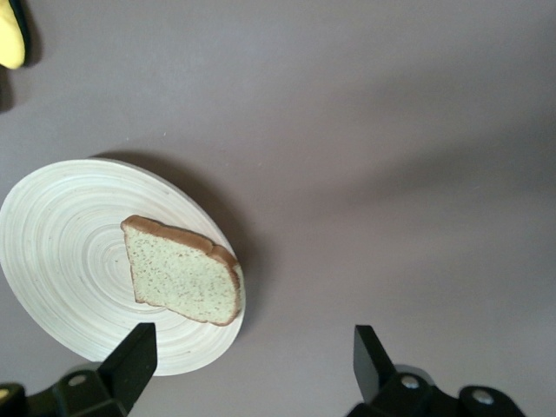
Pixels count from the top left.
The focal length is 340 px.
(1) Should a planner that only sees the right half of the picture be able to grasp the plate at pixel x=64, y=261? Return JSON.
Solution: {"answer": "no"}
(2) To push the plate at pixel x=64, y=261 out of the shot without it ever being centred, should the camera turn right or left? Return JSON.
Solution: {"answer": "right"}
